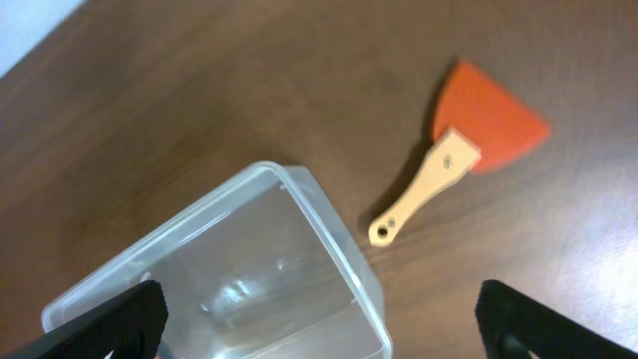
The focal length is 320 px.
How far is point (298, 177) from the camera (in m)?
0.32
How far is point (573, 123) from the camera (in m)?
0.28
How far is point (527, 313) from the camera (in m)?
0.07
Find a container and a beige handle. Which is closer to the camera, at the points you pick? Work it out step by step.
Container: at (253, 259), depth ≈ 37.2 cm
Beige handle: at (453, 156), depth ≈ 29.3 cm
Comparison: 29.3 < 37.2
Closer: beige handle
